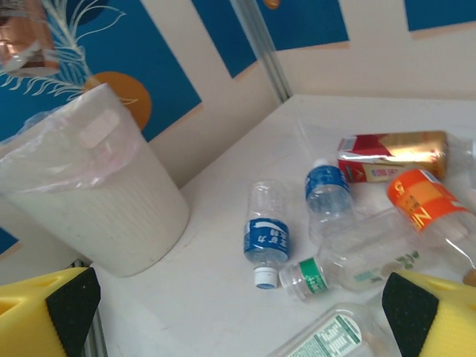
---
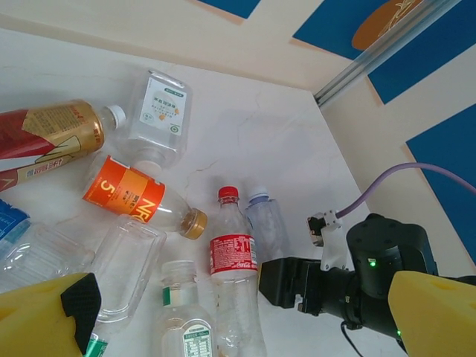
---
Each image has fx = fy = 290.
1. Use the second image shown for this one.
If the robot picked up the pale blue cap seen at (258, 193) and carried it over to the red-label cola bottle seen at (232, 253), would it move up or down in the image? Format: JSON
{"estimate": "down"}
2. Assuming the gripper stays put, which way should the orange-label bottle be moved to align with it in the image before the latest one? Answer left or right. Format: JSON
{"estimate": "left"}
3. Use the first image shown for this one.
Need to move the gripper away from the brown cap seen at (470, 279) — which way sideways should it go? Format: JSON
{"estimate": "left"}
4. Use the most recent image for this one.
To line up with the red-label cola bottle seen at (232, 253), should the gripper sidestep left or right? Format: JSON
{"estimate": "left"}
